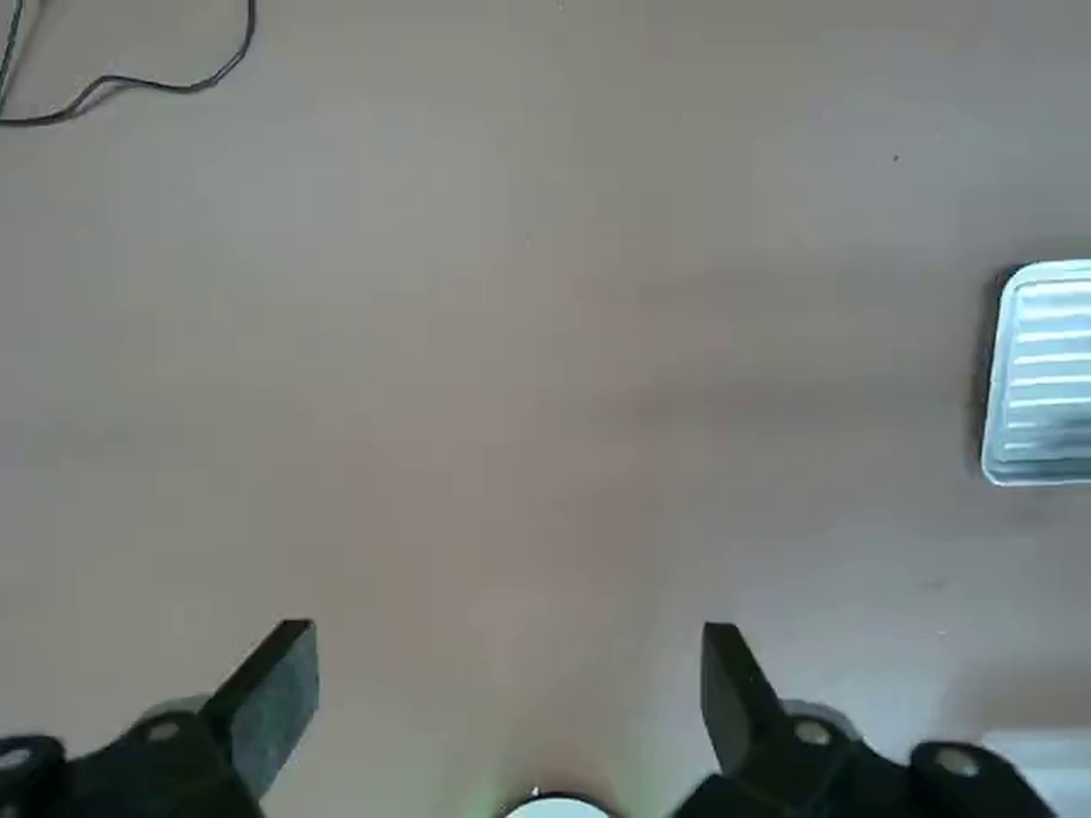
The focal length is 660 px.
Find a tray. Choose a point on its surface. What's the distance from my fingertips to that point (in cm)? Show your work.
Where the fingertips would meet: pixel (513, 633), depth ~ 15.6 cm
Tray: pixel (1044, 396), depth ~ 58.3 cm
Forward = object depth - fingertip depth = 58.3 - 15.6 = 42.7 cm
Right of the fingertips ~ 44.9 cm
Down from the fingertips ~ -7.0 cm
Total distance = sqrt(forward**2 + right**2 + down**2) = sqrt(42.7**2 + 44.9**2 + (-7.0)**2) = 62.4 cm
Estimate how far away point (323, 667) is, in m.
0.674
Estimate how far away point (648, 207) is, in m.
0.545
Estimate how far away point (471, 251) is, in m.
0.557
